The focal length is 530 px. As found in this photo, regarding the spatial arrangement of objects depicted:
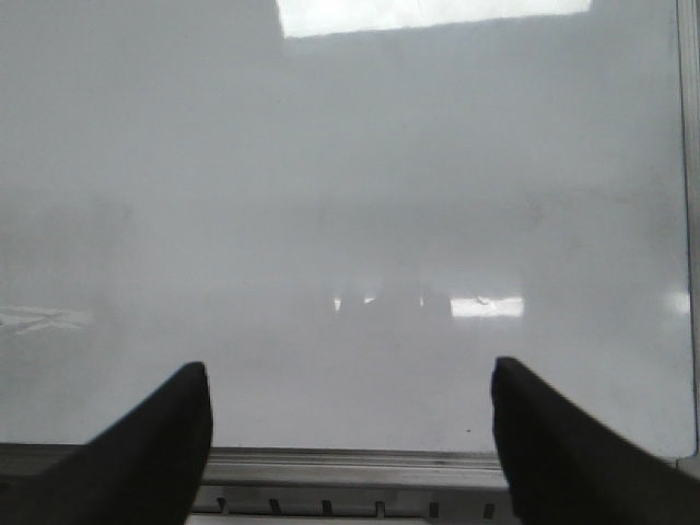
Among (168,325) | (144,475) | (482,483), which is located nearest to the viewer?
(144,475)

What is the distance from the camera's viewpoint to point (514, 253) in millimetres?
289

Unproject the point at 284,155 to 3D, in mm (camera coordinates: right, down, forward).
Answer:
(-39, -54, 301)

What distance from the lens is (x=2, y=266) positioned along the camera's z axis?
1.036 ft

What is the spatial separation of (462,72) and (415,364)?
161 mm

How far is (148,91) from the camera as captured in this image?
1.012 feet

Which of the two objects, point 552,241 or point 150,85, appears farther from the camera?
point 150,85

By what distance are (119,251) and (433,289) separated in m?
0.180

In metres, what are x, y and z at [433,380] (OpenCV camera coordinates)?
(0.043, 0.070, 0.292)

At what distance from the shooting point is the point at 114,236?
309 mm

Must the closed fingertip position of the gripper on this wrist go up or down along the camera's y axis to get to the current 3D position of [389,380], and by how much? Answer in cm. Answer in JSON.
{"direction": "down", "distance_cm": 3.9}

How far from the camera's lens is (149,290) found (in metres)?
0.307

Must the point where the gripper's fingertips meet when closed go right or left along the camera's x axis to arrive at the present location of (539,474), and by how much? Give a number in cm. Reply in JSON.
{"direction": "right", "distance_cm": 3.0}

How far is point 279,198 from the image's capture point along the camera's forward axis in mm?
301

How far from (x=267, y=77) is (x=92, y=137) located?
0.107m

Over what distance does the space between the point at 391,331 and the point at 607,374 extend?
0.115 metres

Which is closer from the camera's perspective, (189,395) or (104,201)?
(189,395)

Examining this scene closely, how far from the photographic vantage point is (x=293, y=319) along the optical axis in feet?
0.979

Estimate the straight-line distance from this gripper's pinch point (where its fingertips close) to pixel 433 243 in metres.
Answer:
0.185

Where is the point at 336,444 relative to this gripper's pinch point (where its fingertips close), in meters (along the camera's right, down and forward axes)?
(-0.011, 0.074, 0.177)

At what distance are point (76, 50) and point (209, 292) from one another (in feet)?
0.526

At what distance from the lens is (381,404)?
0.293 m

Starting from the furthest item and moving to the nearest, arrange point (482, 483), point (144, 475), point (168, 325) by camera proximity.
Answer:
point (168, 325), point (482, 483), point (144, 475)

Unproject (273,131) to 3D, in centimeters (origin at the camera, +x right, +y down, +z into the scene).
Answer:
(-4.5, -6.7, 30.2)

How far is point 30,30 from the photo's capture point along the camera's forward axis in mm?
315

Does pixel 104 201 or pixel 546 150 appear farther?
pixel 104 201

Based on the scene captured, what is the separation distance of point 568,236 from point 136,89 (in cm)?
25.5
